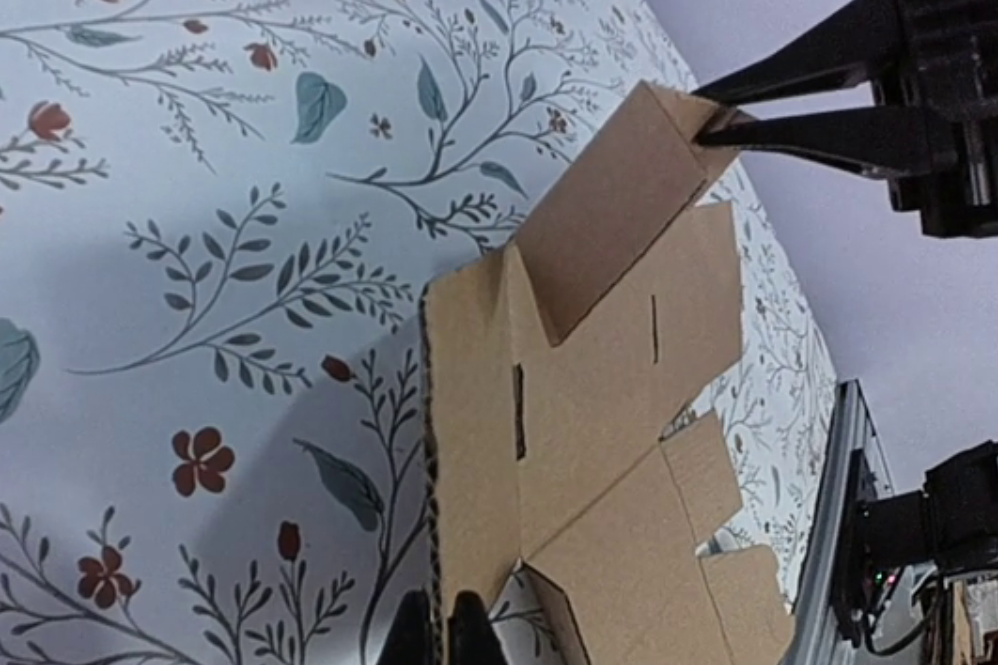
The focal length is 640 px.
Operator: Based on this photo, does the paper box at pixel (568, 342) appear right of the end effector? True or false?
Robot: True.
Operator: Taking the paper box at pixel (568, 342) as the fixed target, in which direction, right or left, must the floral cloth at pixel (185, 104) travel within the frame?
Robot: Right.
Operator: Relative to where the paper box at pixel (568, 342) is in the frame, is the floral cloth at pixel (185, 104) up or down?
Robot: Up.
